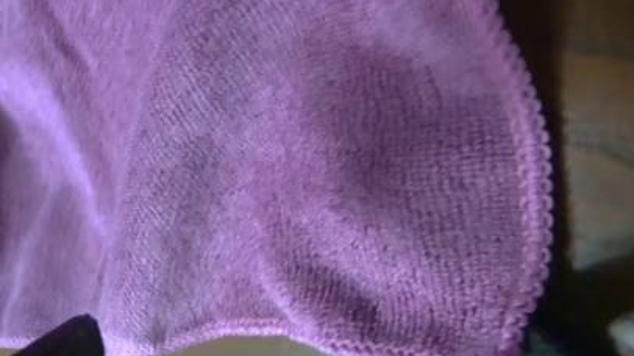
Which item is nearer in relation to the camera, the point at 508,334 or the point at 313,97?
the point at 508,334

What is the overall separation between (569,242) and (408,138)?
0.112ft

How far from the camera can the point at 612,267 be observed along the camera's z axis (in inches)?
3.36

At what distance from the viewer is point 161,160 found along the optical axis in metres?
0.140

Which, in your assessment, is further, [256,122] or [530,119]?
[256,122]

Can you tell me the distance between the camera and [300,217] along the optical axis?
11.8 cm

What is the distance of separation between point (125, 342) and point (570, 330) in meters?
0.126

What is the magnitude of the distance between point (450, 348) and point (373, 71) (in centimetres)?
5.7

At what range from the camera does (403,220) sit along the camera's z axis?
0.102 m

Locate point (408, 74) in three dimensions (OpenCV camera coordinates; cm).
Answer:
(1.8, -2.1, 10.1)

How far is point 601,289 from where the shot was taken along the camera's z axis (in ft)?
0.286

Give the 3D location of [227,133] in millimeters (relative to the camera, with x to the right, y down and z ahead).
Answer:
(-23, -12, 131)

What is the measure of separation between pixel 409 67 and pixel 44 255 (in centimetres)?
17.5

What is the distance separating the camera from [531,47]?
0.086 meters

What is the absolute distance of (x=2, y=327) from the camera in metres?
0.214

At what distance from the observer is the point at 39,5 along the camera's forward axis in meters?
0.180

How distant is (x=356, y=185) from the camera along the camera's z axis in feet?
0.353

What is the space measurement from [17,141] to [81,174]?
2.13 inches

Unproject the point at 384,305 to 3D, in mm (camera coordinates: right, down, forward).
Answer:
(14, 26, 106)

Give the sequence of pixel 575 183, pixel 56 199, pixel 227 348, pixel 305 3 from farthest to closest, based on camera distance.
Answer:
1. pixel 56 199
2. pixel 227 348
3. pixel 305 3
4. pixel 575 183

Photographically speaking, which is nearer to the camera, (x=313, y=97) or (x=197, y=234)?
(x=313, y=97)

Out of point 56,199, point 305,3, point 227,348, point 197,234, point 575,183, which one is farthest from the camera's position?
point 56,199

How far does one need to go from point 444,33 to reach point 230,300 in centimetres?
8.7
